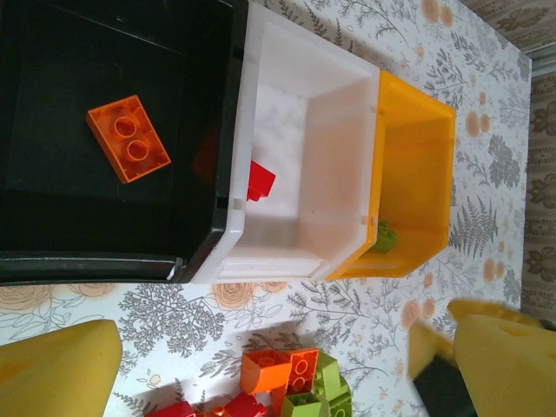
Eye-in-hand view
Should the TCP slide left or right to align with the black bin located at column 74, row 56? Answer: Left
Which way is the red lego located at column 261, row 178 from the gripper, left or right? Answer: Left
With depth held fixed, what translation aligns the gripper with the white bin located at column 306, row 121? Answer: Right 2.1 cm and up 0.6 cm
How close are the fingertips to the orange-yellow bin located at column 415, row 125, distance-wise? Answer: Roughly 32.1 cm
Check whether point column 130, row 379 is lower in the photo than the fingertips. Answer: Yes
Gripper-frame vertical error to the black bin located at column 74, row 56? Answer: Up 6.6 cm
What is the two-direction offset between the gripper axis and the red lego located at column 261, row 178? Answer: Left 1.7 cm and down 2.1 cm
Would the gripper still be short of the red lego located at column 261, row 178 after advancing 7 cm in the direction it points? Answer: Yes
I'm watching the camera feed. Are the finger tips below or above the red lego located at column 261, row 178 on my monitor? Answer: Below
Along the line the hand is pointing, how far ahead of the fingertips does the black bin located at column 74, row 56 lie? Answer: Roughly 16.8 cm
